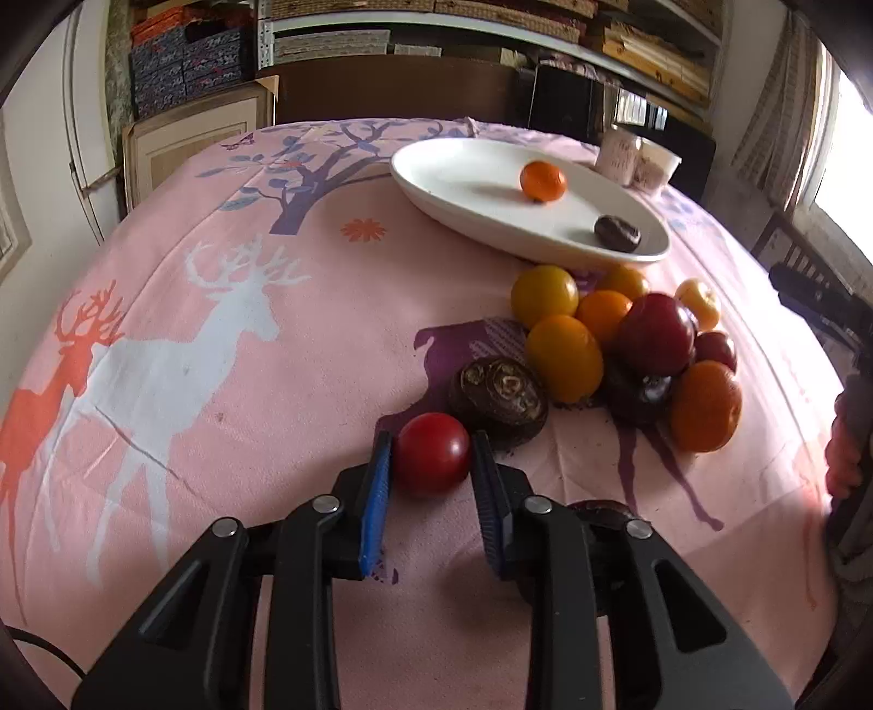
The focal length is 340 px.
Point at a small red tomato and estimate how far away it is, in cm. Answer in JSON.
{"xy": [432, 459], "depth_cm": 10.4}
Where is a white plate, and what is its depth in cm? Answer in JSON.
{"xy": [437, 175], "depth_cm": 28.5}
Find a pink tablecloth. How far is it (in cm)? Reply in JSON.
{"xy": [272, 382], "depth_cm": 14.2}
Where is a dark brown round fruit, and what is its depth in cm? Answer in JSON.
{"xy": [498, 394], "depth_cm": 12.6}
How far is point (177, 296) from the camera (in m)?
0.165
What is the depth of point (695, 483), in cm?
12.5
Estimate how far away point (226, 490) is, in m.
0.107
